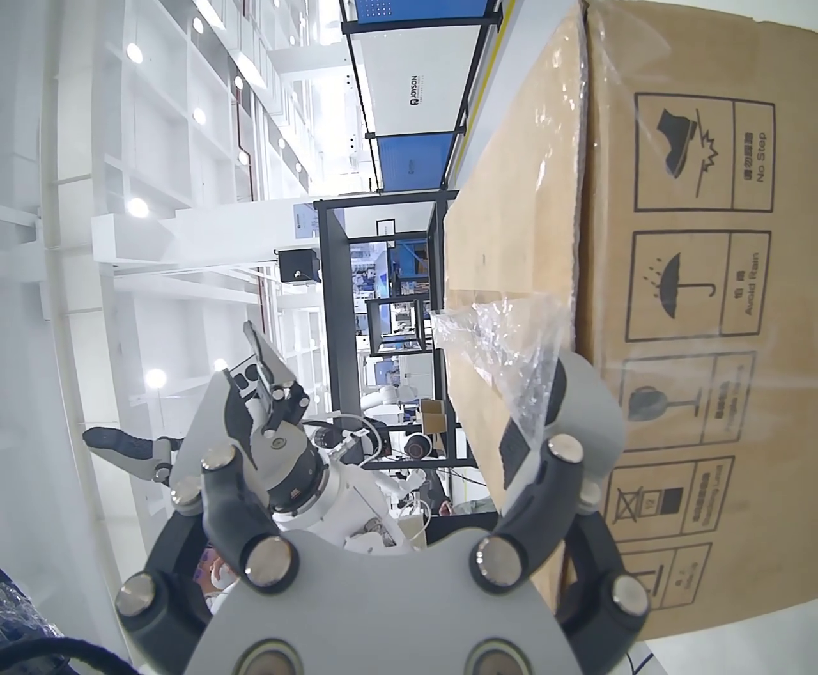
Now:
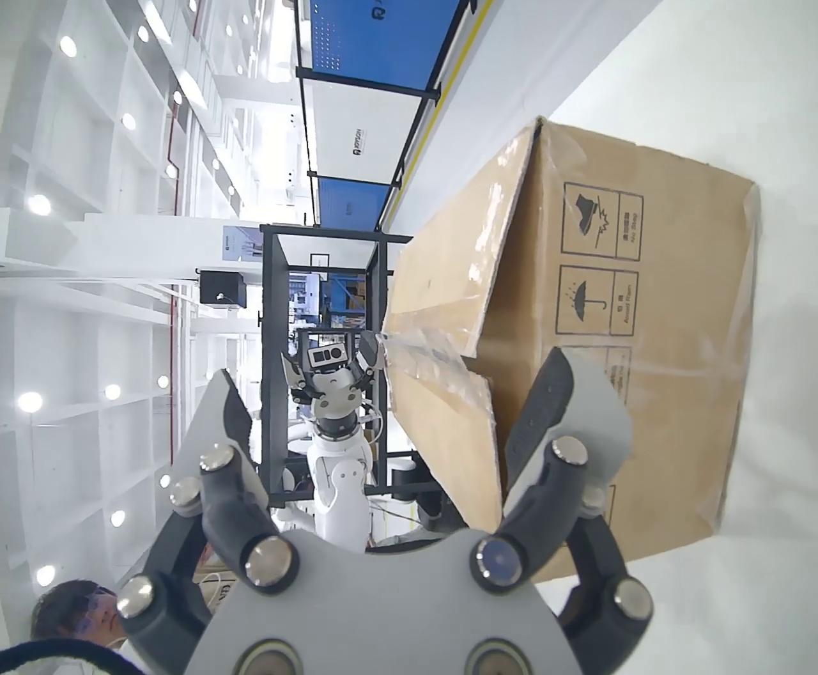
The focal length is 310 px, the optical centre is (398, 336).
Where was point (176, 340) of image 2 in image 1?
[267, 317]
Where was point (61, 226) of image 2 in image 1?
[158, 225]
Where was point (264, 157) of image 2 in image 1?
[324, 128]
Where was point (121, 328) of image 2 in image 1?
[223, 307]
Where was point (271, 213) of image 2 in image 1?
[338, 183]
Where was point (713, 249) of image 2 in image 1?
out of view
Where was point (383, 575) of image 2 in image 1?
on the gripper
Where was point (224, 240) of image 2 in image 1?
[295, 218]
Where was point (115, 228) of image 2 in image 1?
[204, 218]
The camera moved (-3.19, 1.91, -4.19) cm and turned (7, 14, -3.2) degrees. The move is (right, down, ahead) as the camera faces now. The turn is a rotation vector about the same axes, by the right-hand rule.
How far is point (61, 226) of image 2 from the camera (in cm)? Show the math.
Same point in image 1: (158, 225)
Lens distortion: too large to triangulate
Depth ≈ 248.8 cm
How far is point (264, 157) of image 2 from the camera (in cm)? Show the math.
Same point in image 1: (324, 128)
Lens distortion: too large to triangulate
Depth ≈ 500.5 cm
